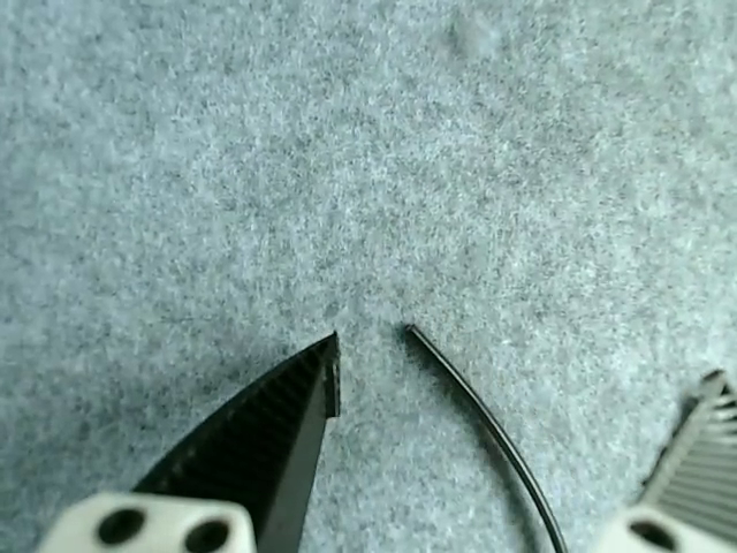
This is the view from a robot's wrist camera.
- How far apart are pixel (281, 309) and pixel (221, 153) in real space, point to point?
- 4.3 centimeters
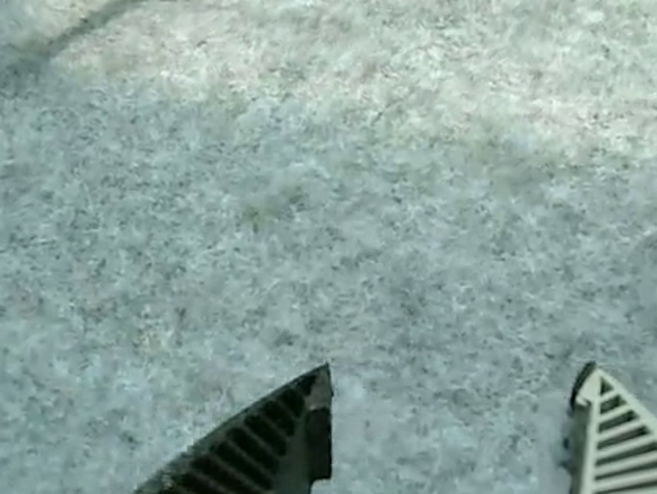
- How far apart are pixel (217, 27) and pixel (610, 296) in real space, point to point?
- 11.9 centimeters
